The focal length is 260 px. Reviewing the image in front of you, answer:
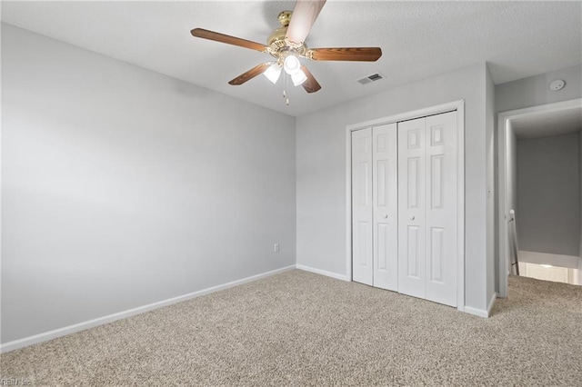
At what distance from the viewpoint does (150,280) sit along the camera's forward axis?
276 centimetres

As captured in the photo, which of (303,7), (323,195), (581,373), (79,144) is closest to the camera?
(303,7)

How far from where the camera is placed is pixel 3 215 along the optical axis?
1.99 metres

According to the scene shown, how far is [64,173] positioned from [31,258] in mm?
722

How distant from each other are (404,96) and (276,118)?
1832 mm

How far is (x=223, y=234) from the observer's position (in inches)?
133

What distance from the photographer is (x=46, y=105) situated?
2.18 m

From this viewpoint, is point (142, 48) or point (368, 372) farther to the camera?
point (142, 48)

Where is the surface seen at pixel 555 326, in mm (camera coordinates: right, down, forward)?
(2367, 1193, 2361)

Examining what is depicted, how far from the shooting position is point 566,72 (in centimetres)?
266

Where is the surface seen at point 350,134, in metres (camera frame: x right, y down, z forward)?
(0.83, -0.82, 3.66)

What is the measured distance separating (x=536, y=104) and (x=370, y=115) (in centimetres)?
172

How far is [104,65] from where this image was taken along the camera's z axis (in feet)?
8.10

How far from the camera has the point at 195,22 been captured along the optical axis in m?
2.00

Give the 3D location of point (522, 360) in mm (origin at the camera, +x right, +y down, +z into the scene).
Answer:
(1658, 1196, 1889)

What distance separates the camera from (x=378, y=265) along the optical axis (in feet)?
11.1

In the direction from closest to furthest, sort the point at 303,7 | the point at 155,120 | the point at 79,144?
1. the point at 303,7
2. the point at 79,144
3. the point at 155,120

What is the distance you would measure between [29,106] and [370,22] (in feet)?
9.02

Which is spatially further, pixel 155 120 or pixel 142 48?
pixel 155 120

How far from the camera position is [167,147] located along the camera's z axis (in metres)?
2.90

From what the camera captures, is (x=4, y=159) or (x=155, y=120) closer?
(x=4, y=159)

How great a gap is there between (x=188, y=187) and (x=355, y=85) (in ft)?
7.59

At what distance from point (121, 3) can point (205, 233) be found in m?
2.29
